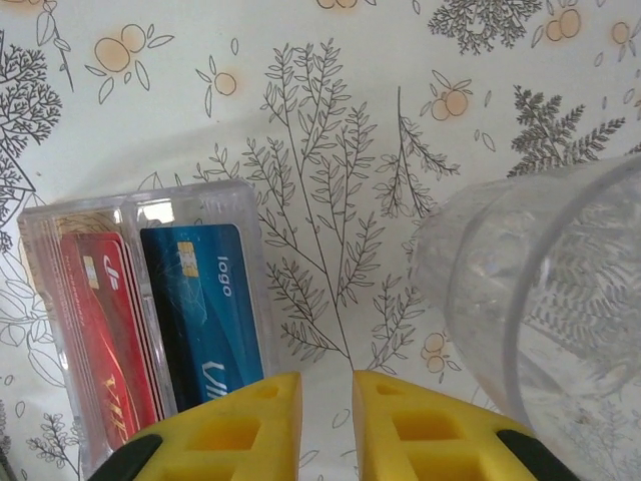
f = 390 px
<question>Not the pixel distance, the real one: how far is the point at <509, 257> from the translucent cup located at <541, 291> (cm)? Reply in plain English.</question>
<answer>The 3D distance between the point at <509, 257> and the translucent cup located at <541, 291> comes to 10.5 centimeters.</answer>
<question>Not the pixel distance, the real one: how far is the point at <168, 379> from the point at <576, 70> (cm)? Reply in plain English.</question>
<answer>The 3D distance between the point at <168, 379> and the point at <576, 70> comes to 20.0 centimeters.</answer>
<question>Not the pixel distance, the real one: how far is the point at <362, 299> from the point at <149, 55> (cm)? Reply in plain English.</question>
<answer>The 3D distance between the point at <362, 299> and the point at <149, 55> comes to 12.8 centimeters.</answer>
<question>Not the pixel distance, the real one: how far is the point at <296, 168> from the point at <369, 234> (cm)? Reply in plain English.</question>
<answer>The 3D distance between the point at <296, 168> and the point at <369, 234> comes to 4.1 centimeters.</answer>
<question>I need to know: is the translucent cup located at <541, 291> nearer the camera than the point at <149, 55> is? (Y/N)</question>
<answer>N.</answer>
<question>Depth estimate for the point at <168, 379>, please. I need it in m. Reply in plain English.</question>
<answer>The camera is separated from the point at <168, 379> by 0.115 meters.</answer>
